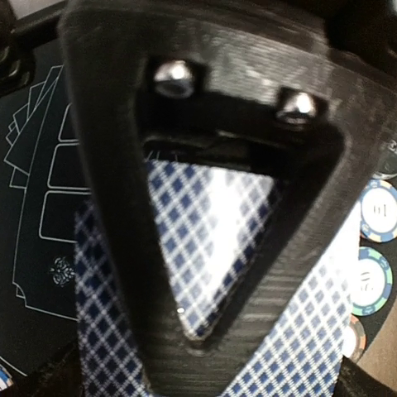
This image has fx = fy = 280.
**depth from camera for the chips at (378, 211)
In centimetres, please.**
Approximately 14.9 centimetres.

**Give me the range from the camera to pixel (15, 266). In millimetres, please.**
Roughly 165 millimetres from the viewpoint.

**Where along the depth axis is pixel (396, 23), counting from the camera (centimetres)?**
Somewhere near 3.0 centimetres.

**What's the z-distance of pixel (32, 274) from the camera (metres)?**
Roughly 0.163 metres.

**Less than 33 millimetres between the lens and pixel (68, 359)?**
no

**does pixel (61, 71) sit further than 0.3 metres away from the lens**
no

